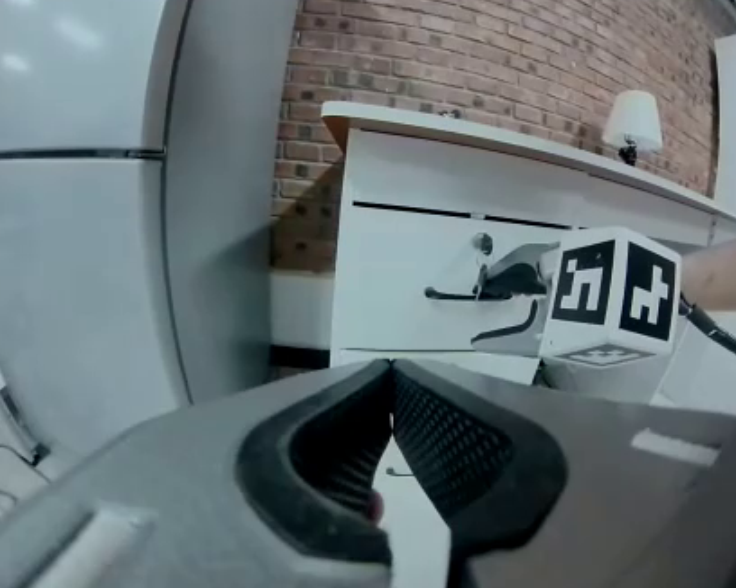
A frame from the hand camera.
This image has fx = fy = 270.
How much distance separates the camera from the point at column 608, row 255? The point at column 608, row 255 sits about 12.8 cm away.
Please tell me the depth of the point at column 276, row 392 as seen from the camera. Maybe 9.1 cm.
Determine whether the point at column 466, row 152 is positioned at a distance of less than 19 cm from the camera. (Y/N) N.
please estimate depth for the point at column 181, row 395 Somewhere near 34.7 cm.
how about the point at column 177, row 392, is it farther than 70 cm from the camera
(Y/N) N.
